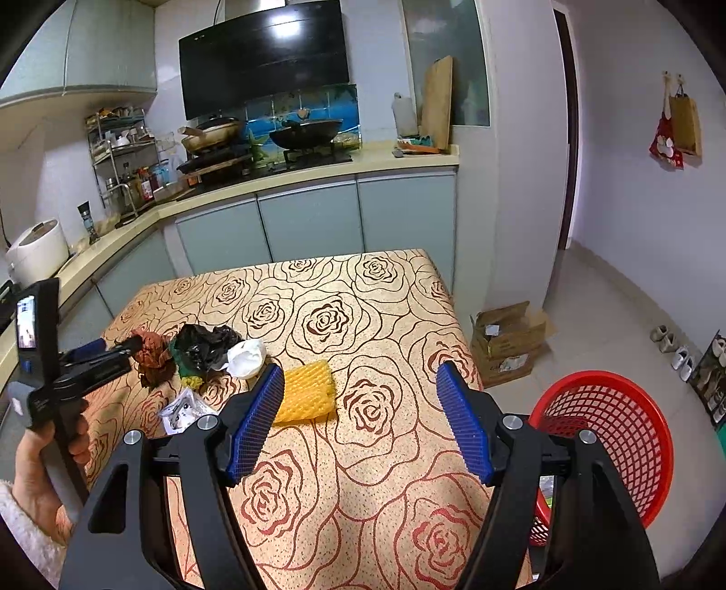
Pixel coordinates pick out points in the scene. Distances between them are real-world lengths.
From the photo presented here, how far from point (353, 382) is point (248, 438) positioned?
0.21m

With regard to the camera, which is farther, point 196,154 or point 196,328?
point 196,154

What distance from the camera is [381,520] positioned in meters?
0.16

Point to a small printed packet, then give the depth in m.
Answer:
(182,411), 0.209 m

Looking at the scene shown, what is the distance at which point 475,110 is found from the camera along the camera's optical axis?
70.0 cm

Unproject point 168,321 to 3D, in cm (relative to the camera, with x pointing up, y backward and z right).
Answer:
(-3.9, -40.0, -33.3)

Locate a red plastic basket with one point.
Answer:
[604,431]

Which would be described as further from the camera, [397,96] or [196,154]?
[397,96]

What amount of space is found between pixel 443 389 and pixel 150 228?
1.14 m

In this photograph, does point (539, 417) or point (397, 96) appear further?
point (397, 96)

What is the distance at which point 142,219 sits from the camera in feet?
2.61

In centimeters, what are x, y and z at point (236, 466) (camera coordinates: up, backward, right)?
(-4.6, -6.2, -3.4)

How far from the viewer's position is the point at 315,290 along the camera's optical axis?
42.6 cm

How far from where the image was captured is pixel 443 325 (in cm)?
32.7

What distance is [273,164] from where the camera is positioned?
112.9 centimetres

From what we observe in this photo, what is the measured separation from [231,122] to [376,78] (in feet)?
2.54

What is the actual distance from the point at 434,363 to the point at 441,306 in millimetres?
99

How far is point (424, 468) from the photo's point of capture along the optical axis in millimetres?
190

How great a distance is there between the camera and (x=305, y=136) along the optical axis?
3.124ft
